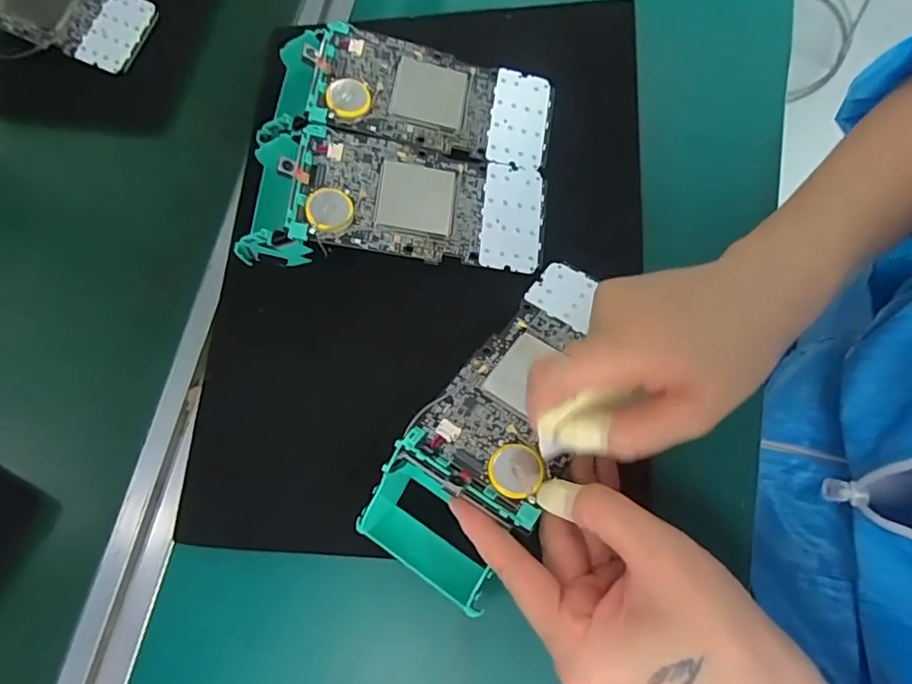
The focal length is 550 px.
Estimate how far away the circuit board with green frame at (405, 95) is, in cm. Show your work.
Edge pixels: (283, 80), (551, 108)
True size: about 15.8 cm
Size in the image = sqrt((551 - 283)^2 + (108 - 80)^2) = 269 px
Distance from the camera = focal length * true size / size in the image = 550 * 15.8 / 269 = 32.3 cm
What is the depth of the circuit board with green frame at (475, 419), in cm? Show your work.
Edge pixels: (594, 280), (410, 571)
True size: about 16.9 cm
Size in the image = sqrt((594 - 410)^2 + (571 - 280)^2) = 344 px
Distance from the camera = focal length * true size / size in the image = 550 * 16.9 / 344 = 27.0 cm
